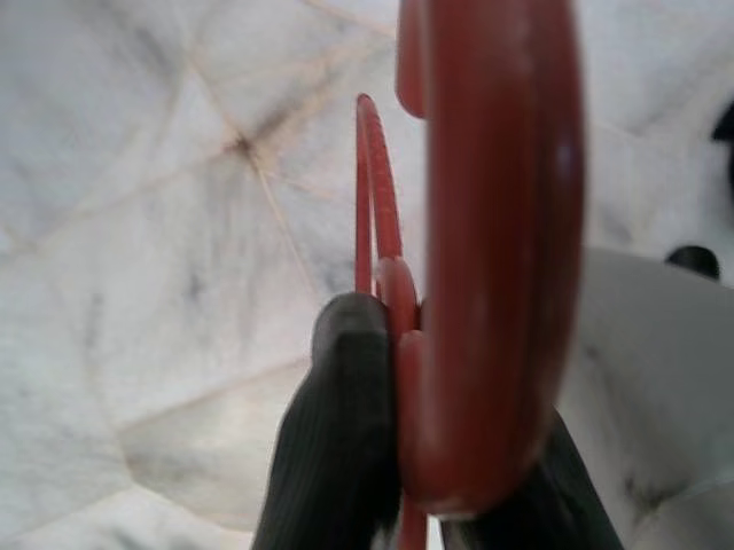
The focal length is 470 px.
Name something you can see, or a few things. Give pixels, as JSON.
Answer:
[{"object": "red hanger", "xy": [489, 230]}]

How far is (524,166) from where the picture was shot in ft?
0.267

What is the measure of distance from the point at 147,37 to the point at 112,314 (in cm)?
40.9

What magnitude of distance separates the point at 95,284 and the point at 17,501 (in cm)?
39.6

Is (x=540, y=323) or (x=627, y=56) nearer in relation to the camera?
(x=540, y=323)

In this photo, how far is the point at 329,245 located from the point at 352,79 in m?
0.229

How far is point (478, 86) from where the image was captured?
0.282 feet

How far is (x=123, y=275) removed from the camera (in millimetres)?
690

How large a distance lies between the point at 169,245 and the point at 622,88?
66.1cm

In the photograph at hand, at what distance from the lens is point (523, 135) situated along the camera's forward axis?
8.3cm

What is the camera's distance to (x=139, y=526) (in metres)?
0.720

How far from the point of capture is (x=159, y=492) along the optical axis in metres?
0.708

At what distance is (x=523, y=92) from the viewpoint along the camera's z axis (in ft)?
0.291

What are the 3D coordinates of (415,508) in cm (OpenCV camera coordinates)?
(0.7, 3.7, 7.2)

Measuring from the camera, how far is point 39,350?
721mm

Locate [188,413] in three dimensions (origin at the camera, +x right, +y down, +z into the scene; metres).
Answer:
(-0.278, 0.212, 0.693)

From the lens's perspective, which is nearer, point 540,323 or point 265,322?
point 540,323

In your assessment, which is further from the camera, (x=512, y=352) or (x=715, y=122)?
(x=715, y=122)
